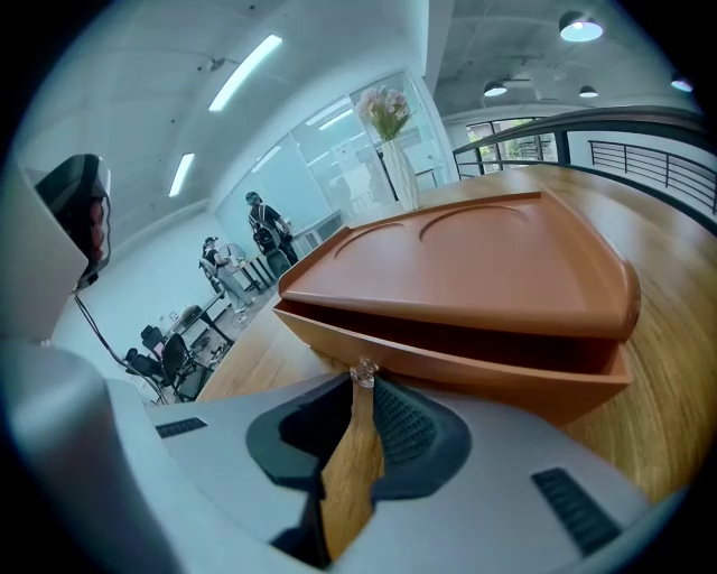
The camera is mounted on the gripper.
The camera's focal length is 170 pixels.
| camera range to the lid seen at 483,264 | 7.4 cm |
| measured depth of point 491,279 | 6.4 cm |
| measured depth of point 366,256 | 14.8 cm |
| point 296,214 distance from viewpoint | 299.8 cm |
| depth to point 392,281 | 9.8 cm |
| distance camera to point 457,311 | 6.2 cm |
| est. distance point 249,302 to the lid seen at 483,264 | 401.0 cm |
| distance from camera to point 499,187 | 36.4 cm |
